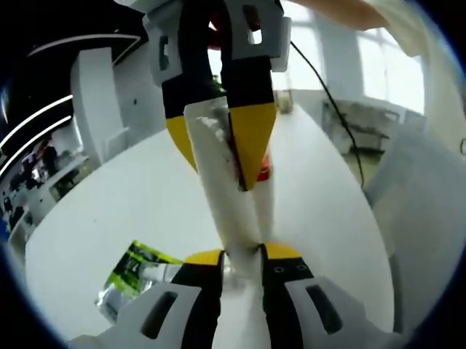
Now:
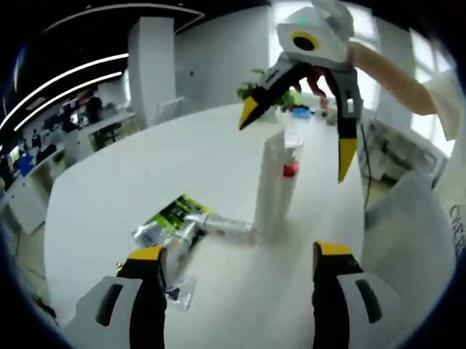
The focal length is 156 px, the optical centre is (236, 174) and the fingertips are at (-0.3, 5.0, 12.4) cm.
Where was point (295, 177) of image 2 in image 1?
[270, 179]
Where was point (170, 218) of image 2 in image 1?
[126, 277]
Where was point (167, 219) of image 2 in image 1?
[124, 279]
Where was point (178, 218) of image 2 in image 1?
[134, 275]
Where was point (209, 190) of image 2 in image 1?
[163, 227]
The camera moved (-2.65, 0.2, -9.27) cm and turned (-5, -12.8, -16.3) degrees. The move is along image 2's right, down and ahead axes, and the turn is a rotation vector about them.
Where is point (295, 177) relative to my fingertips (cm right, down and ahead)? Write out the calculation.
Same point in image 1: (270, 179)
Lens distortion: too large to triangulate
Depth ≈ 22.0 cm
Right of the camera ≈ 8.7 cm
Down from the camera ≈ 0.4 cm
From the fingertips = (right, down, depth) − fingertips = (8.7, 0.4, 22.0) − (-0.3, 5.0, 12.4) = (9.0, -4.6, 9.6) cm
Would closing now pinch that exact spot? no
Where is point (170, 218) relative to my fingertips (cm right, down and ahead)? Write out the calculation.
Same point in image 1: (126, 277)
Lens distortion: too large to triangulate
Depth ≈ 29.2 cm
Right of the camera ≈ -13.6 cm
Down from the camera ≈ 9.0 cm
From the fingertips = (right, down, depth) − fingertips = (-13.6, 9.0, 29.2) − (-0.3, 5.0, 12.4) = (-13.3, 4.0, 16.8) cm
Would closing now pinch that exact spot? no
